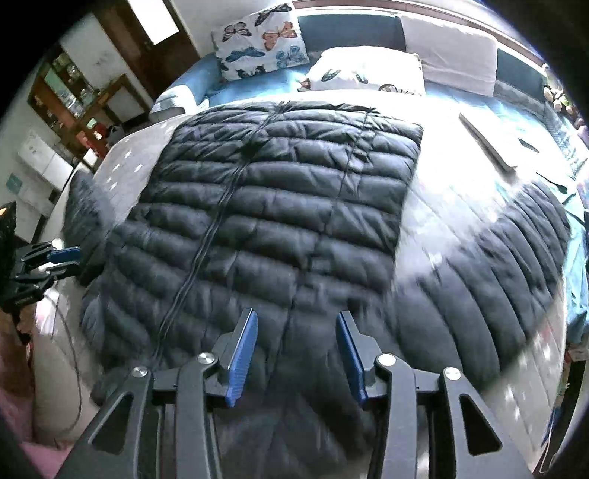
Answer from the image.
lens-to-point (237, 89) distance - 121.1cm.
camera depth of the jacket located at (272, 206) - 25.8cm.
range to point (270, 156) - 28.2cm.
